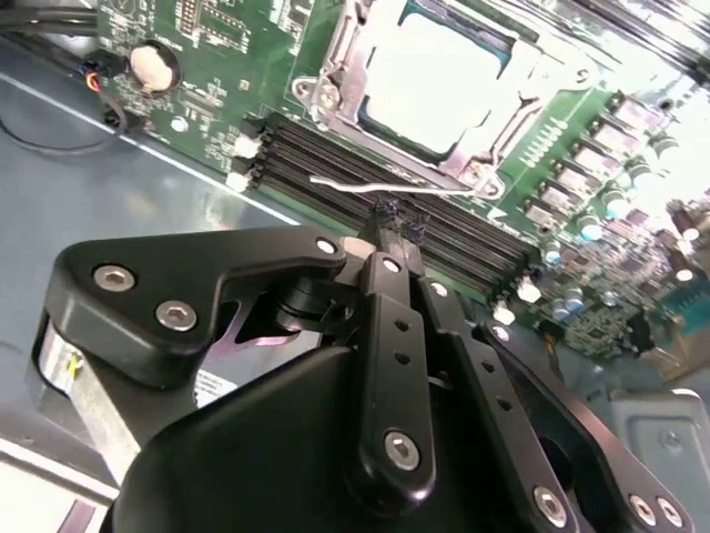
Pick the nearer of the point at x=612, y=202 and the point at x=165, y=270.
The point at x=165, y=270.

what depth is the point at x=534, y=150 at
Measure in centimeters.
Approx. 18.0 centimeters.

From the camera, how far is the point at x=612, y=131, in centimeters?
Approx. 16.2 centimeters.

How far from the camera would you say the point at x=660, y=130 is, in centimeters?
Approx. 16.3 centimeters.

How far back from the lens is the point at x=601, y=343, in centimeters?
Approx. 23.8 centimeters.

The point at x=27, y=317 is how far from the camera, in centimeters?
Approx. 15.0 centimeters.

